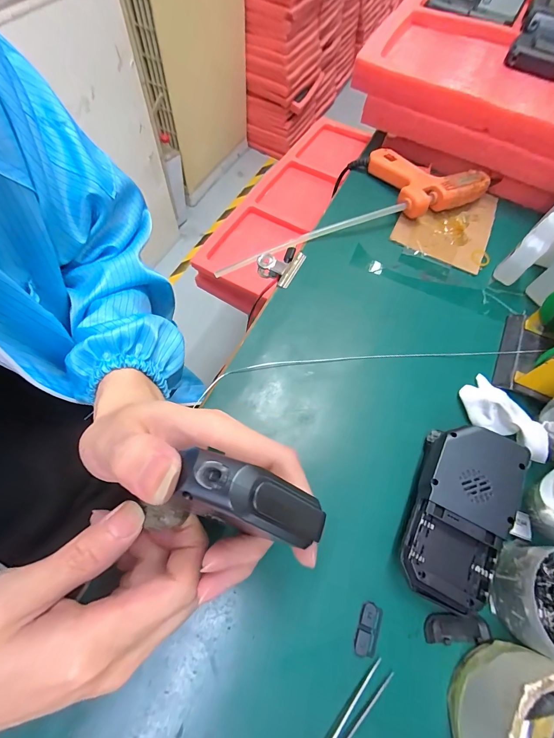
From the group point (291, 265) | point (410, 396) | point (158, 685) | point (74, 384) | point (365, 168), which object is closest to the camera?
point (158, 685)

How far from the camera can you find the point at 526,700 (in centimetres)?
16.0

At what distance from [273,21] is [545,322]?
1547 millimetres

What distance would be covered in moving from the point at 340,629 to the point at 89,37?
1.161 m

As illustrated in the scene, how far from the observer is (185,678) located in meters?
0.201

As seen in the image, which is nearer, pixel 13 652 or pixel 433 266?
pixel 13 652

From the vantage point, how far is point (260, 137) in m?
1.566

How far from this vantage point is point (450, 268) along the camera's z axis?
358 mm

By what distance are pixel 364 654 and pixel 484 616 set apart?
0.285 feet

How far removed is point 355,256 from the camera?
1.168 feet

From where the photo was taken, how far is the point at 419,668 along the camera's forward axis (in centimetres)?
21.3

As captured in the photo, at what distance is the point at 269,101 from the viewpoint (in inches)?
56.13

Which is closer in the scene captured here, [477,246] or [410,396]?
[410,396]

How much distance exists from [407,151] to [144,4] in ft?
3.326

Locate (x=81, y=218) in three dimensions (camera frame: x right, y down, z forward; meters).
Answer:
(-0.167, -0.129, 0.284)

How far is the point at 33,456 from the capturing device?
0.292 metres

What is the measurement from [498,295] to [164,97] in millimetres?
1304

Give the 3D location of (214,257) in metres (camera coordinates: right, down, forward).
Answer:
(-0.120, -0.215, 0.637)

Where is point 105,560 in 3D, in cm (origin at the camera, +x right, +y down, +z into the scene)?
(-8.5, 9.4, 16.2)

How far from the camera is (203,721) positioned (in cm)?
19.2

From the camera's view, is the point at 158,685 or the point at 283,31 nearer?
the point at 158,685

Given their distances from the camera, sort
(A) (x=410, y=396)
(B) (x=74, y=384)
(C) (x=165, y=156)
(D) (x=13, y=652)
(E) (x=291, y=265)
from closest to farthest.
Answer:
(D) (x=13, y=652)
(B) (x=74, y=384)
(A) (x=410, y=396)
(E) (x=291, y=265)
(C) (x=165, y=156)

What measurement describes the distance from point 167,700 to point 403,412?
256 mm
